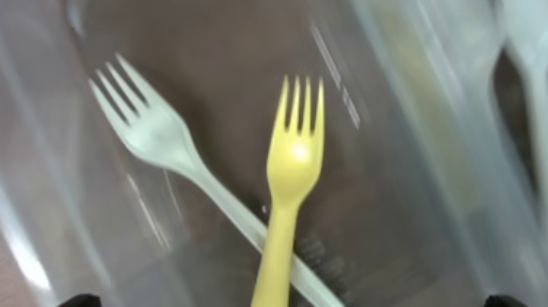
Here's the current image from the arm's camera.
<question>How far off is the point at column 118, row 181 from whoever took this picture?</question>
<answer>Maybe 23.5 cm.</answer>
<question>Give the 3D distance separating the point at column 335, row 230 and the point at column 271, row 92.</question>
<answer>It comes to 7.5 cm.</answer>
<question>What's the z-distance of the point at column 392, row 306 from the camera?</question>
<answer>Around 23.3 cm.</answer>
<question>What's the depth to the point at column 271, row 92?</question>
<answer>23.5 cm or so.</answer>
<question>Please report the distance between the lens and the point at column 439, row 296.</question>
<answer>The camera is 23.3 cm from the point at column 439, row 296.</answer>
